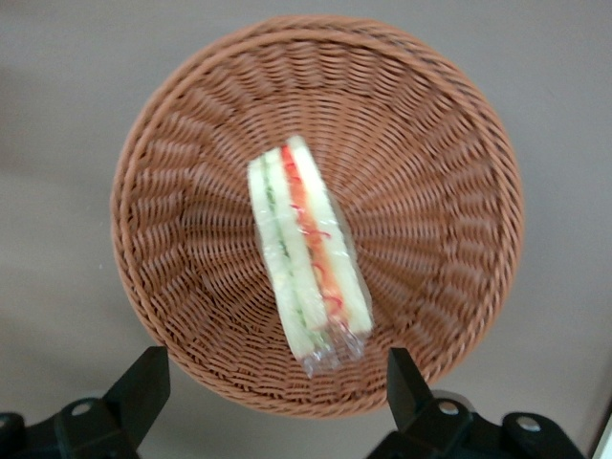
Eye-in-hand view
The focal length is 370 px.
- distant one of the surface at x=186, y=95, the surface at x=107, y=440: the surface at x=186, y=95
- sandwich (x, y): x=306, y=258
